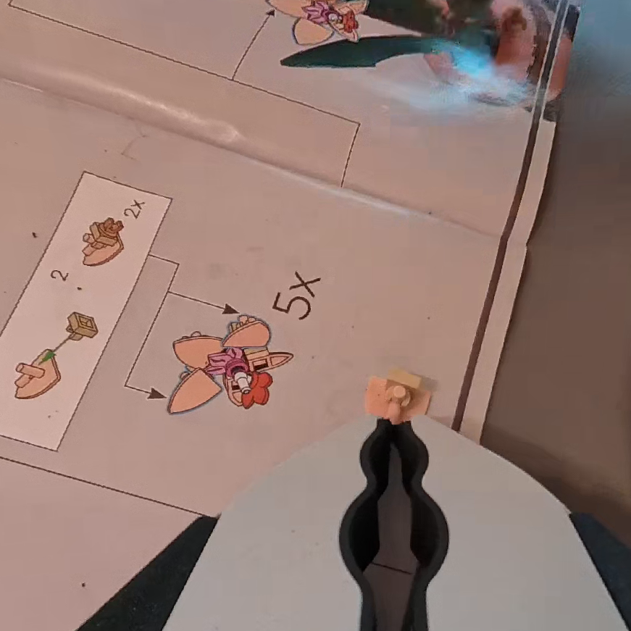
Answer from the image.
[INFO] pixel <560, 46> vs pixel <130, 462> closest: pixel <130, 462>
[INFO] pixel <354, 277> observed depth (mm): 168
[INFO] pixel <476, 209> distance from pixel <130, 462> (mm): 119
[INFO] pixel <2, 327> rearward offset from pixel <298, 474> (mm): 56
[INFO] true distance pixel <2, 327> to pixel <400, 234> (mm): 106
